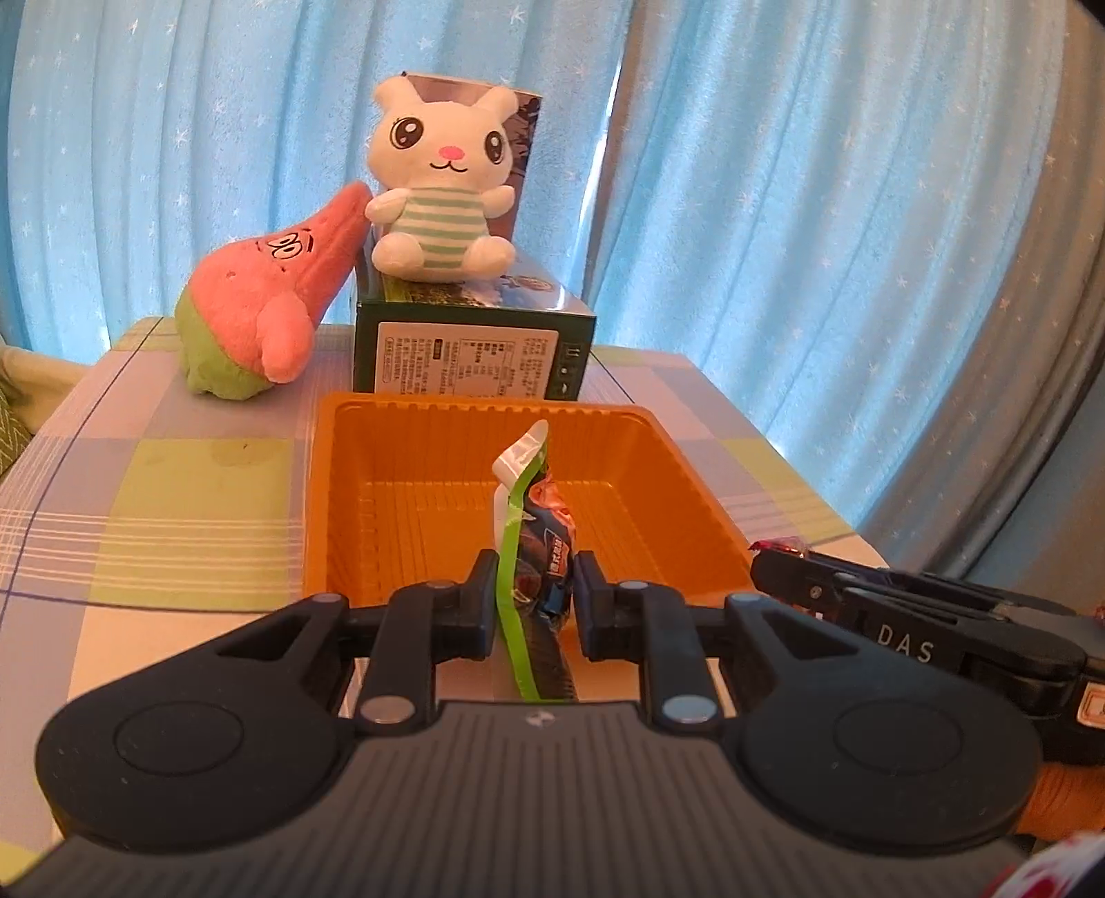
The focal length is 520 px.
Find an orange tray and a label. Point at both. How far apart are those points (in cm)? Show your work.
Orange tray: at (400, 488), depth ≈ 39.2 cm
Label: at (420, 360), depth ≈ 41.1 cm
Difference across the image ≈ 10.3 cm
Depth difference = 41.1 − 39.2 = 1.9 cm
Distance = √(difference across the image² + depth difference²) = √(10.3² + 1.9²) = 10.5 cm
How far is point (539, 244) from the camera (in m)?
0.66
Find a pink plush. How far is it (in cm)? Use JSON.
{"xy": [262, 294], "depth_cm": 40.0}
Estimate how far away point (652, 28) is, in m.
0.50
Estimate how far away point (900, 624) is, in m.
0.12
